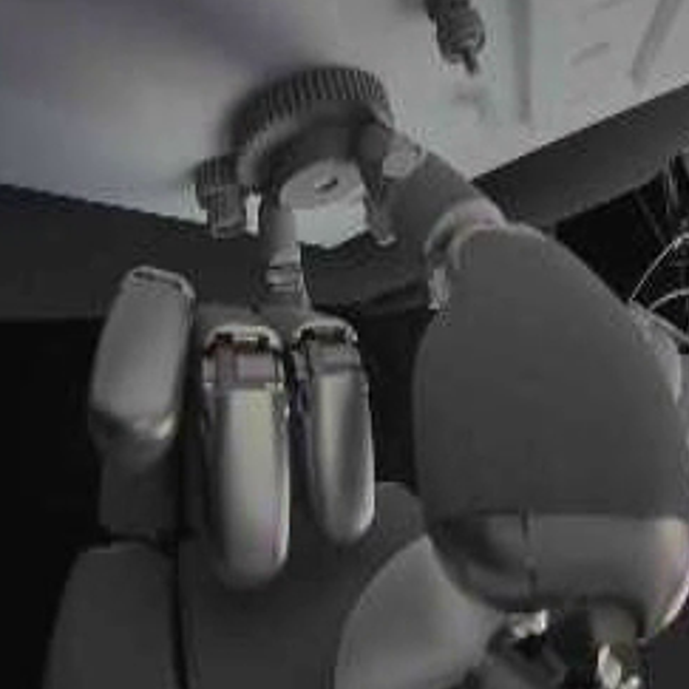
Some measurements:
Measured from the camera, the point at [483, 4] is 9 centimetres away.
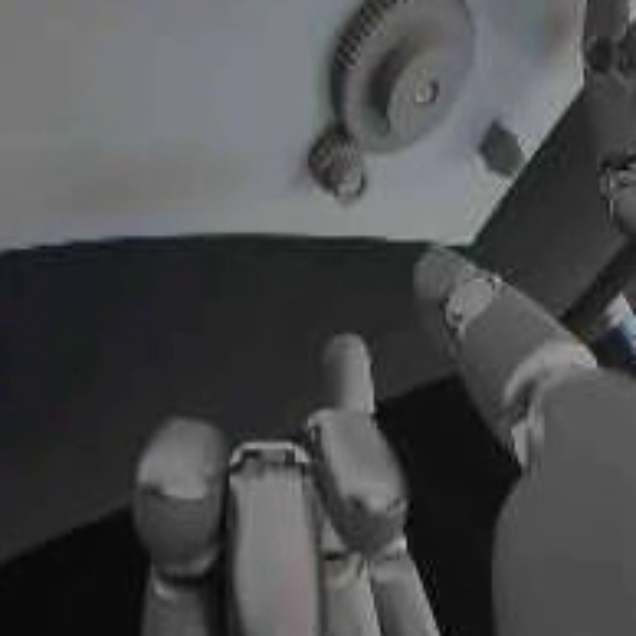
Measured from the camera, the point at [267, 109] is 16 centimetres away.
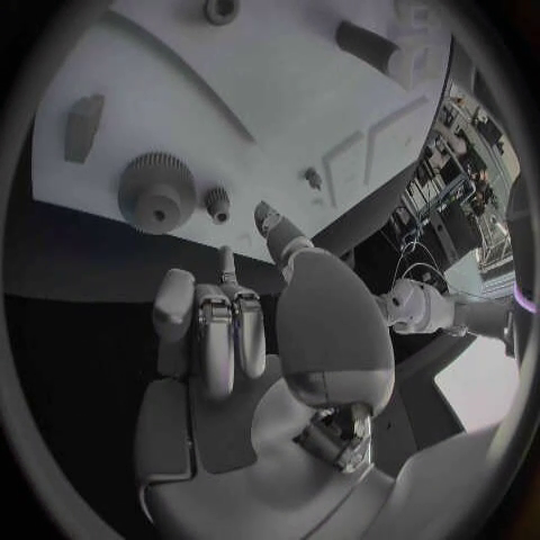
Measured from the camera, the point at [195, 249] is 18 centimetres away.
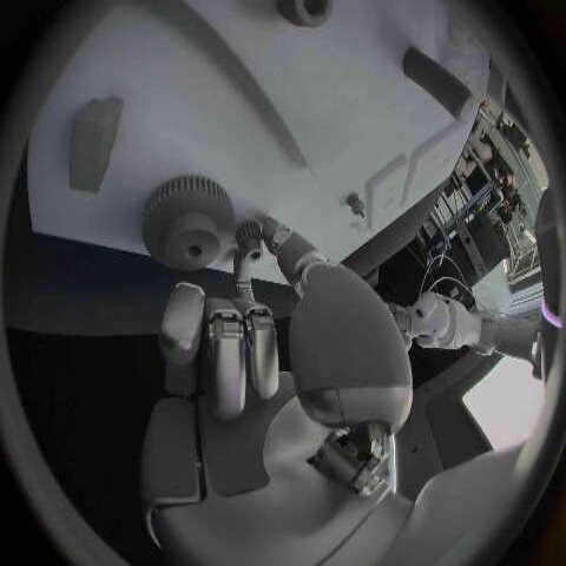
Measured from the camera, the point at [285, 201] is 12 centimetres away.
